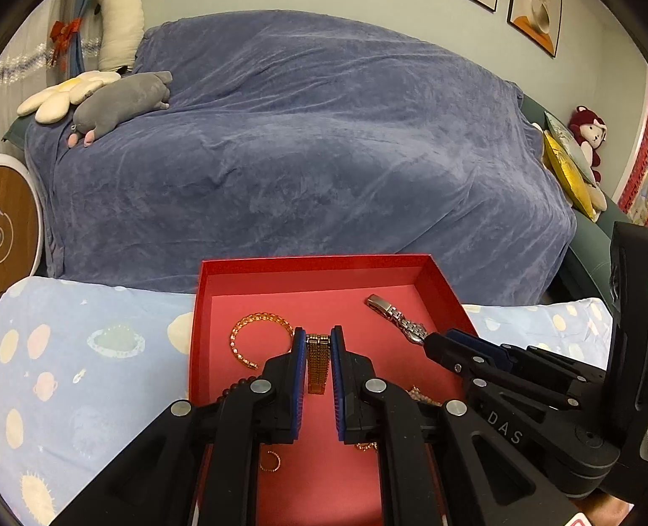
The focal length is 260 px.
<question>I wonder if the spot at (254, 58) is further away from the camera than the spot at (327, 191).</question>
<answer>yes</answer>
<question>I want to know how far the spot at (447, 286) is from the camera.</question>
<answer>248 mm</answer>
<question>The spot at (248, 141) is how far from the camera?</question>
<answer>599 mm</answer>
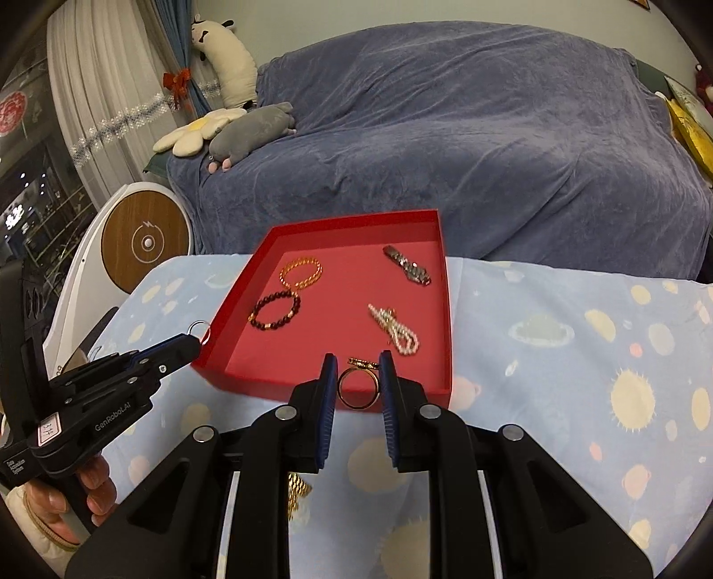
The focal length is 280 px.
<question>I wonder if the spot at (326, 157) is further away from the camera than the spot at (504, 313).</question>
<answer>yes</answer>
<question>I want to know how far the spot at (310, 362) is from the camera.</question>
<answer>267 mm</answer>
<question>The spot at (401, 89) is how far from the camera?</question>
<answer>862 mm</answer>
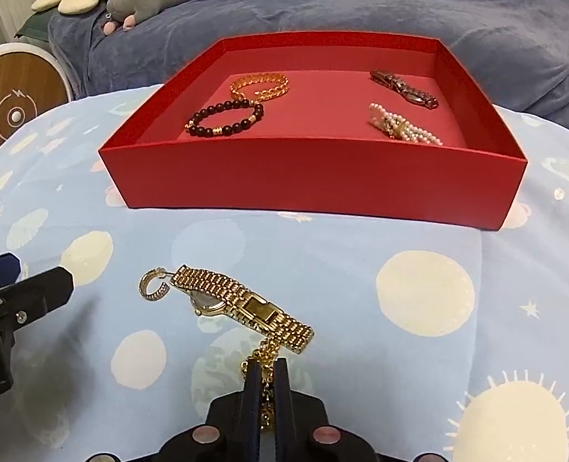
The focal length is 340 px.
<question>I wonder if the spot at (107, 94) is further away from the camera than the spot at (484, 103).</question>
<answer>yes</answer>
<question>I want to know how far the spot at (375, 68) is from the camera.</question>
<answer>334 mm</answer>
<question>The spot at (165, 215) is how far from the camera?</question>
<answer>207 mm</answer>
